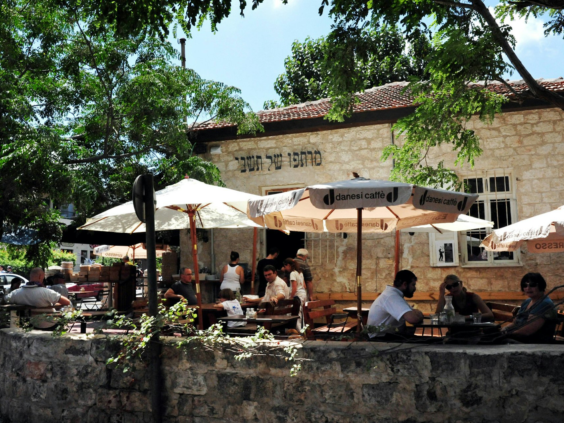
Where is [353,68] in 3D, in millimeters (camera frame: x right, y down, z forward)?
(1107, -2204, 8172)

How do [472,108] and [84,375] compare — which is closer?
[84,375]

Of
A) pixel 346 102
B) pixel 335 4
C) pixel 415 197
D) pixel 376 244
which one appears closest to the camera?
pixel 415 197

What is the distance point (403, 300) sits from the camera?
507 cm

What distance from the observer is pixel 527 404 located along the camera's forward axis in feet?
12.6

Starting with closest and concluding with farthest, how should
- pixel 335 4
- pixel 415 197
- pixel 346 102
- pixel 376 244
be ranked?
pixel 415 197, pixel 335 4, pixel 346 102, pixel 376 244

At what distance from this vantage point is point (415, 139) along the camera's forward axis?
854cm

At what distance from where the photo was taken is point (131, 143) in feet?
38.6

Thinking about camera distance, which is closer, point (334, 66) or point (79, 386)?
point (79, 386)

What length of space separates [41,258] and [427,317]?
7.56 meters

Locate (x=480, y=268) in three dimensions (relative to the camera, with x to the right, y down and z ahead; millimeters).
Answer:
(3785, 1083, 10108)

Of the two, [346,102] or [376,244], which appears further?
[376,244]

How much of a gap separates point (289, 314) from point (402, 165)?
12.2ft

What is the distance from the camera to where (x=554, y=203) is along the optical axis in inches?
385

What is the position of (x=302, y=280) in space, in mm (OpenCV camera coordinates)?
(331, 1125, 8644)

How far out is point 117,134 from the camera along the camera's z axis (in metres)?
11.0

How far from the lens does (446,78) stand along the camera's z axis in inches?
294

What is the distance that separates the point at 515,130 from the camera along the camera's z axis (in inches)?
398

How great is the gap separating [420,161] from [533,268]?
287cm

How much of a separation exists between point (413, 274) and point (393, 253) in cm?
559

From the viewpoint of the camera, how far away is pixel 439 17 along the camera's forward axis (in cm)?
768

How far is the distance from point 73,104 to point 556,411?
1021cm

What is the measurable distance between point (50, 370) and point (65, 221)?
36.6 meters
